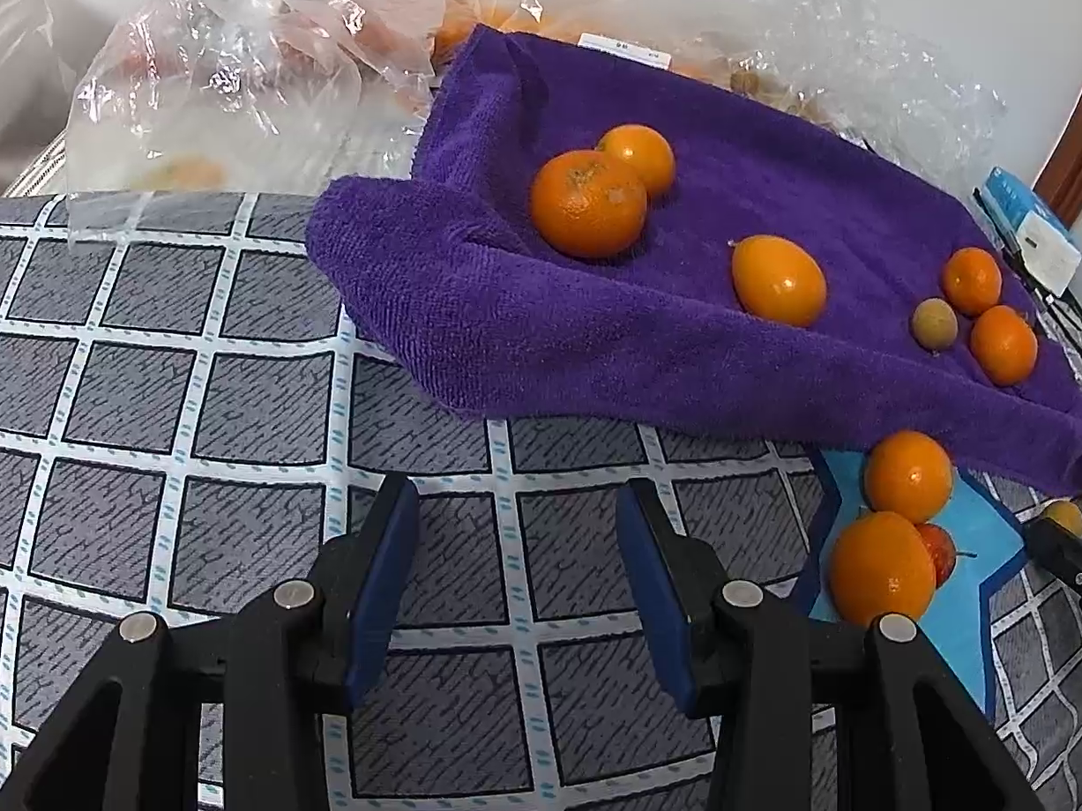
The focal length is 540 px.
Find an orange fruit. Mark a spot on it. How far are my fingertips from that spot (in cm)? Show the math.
Where the fingertips would meet: pixel (517, 494), depth: about 13.1 cm
Orange fruit: pixel (587, 196), depth: about 16.9 cm
Ahead = object depth - fingertip depth = 16.9 - 13.1 = 3.8 cm
Right of the fingertips: about 2.3 cm
Down from the fingertips: about -8.5 cm
Straight-line distance = sqrt(ahead^2 + right^2 + down^2) = sqrt(3.8^2 + 2.3^2 + (-8.5)^2) = 9.6 cm
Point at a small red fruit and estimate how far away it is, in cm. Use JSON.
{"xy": [945, 562], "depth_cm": 11.9}
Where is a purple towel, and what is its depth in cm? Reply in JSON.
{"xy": [440, 268], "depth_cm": 12.1}
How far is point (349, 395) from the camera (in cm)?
13.6
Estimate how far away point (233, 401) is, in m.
0.129
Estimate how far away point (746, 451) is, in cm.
15.2
